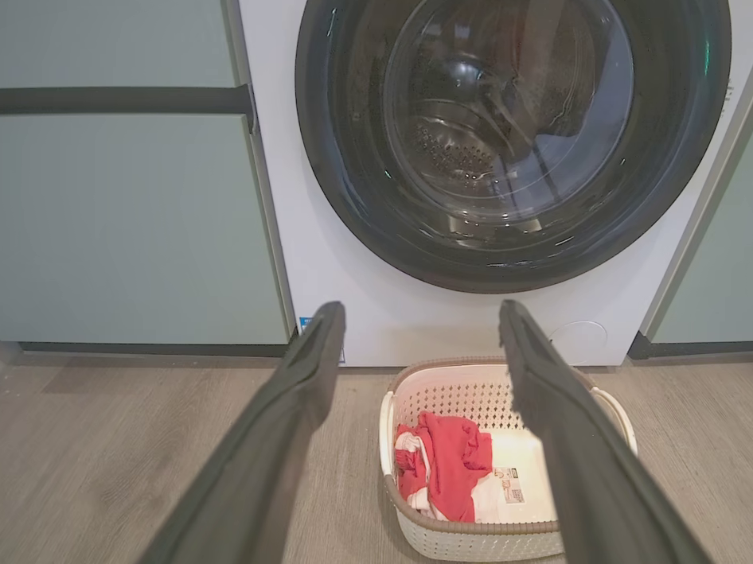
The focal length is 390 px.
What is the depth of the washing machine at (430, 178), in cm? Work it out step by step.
True size ~ 59.1 cm
Opposite edges: (268, 178), (705, 178)
Size in pixels = 705 - 268 = 437 px
Depth = focal length * true size / size in pixels = 390 * 59.1 / 437 = 52.7 cm
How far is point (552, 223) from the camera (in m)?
0.54
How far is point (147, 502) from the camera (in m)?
0.54
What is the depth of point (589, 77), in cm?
46.0
